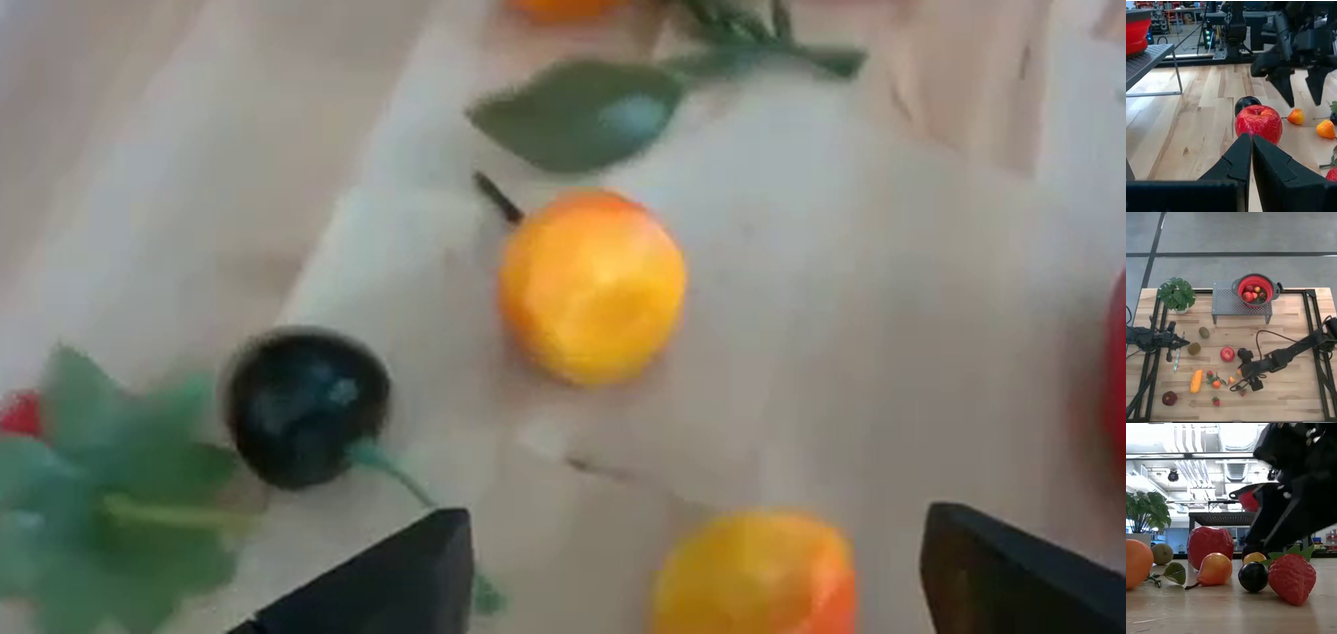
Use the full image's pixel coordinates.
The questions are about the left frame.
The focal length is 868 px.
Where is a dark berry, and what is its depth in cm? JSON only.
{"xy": [304, 402], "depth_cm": 12.7}
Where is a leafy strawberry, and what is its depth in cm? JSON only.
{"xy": [69, 488], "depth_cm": 11.1}
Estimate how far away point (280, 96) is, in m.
0.168
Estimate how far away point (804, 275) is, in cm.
16.9
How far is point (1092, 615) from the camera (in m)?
0.074
